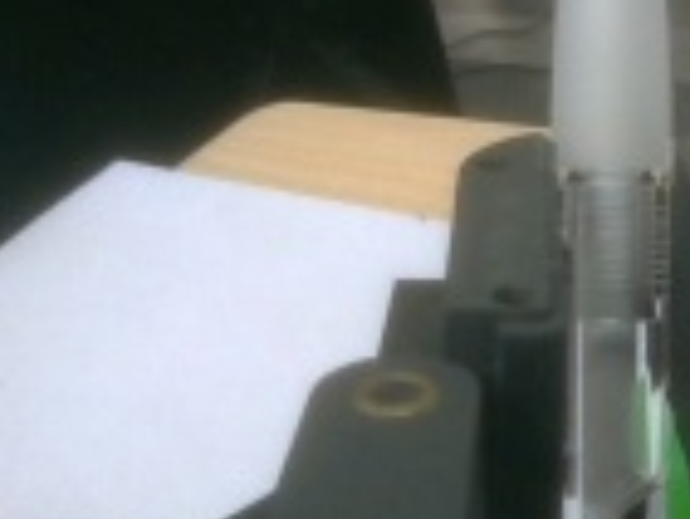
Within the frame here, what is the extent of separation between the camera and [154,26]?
1.132 m

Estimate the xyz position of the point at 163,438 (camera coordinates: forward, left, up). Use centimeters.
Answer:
(36.8, 5.7, -5.7)

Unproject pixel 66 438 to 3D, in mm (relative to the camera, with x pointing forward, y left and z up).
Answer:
(385, 91, -59)

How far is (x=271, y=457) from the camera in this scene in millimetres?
343

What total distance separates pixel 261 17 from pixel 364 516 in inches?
46.39

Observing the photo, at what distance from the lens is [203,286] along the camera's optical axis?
17.12 inches

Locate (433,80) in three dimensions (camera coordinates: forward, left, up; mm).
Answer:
(1354, -115, 229)

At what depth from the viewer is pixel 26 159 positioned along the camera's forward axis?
1.068 m

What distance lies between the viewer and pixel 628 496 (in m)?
0.086

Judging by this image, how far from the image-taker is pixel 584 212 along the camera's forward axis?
85 mm

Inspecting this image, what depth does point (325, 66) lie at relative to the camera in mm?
1252

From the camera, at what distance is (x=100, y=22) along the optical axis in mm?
1096

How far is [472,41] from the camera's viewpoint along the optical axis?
2250mm
